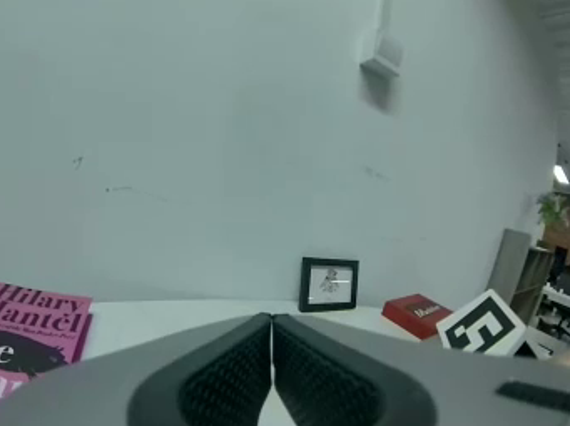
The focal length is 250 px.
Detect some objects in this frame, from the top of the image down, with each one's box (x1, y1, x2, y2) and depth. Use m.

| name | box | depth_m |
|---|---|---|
| small black picture frame | [299, 257, 359, 312] | 0.523 |
| red box | [383, 294, 451, 339] | 0.485 |

